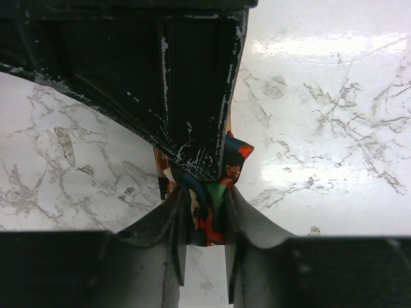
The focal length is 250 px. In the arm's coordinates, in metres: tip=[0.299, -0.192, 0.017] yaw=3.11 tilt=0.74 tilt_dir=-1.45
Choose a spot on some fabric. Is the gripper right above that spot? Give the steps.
Fabric: at (207, 215)
Where the gripper would land: (206, 186)
Error right in the picture ≈ 0.003 m
Error up in the picture ≈ -0.008 m
Picture right, in the arm's axes = (cos(yaw), sin(yaw)) = (cos(3.11), sin(3.11)) = (-1.000, 0.032)
Picture up, in the arm's axes = (-sin(yaw), cos(yaw)) = (-0.032, -1.000)
Move = error right * picture right + error up * picture up = 0.003 * (-1.000, 0.032) + (-0.008) * (-0.032, -1.000) = (-0.003, 0.008) m
New position = tip + move = (0.299, -0.192) + (-0.003, 0.008) = (0.296, -0.184) m
Distance to move = sqrt((-0.003)^2 + 0.008^2) = 0.009 m
Lined up (within 0.02 m)? 0.009 < 0.02, so yes
